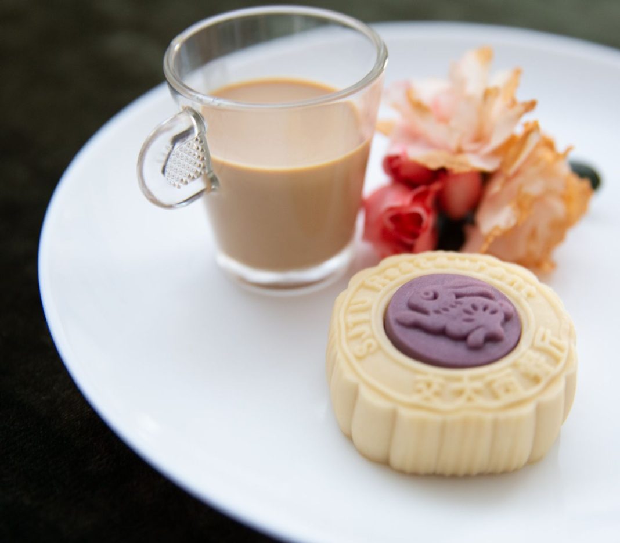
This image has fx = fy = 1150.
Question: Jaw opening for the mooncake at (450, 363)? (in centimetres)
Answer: 6.1cm

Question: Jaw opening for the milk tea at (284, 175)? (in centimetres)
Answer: 5.3cm

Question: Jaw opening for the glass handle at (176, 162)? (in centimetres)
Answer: 2.1cm

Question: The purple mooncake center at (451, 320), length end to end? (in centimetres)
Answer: 3.3cm

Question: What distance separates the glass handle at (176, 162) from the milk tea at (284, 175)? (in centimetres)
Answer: 2.9cm

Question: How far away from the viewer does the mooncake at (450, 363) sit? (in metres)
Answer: 0.277m

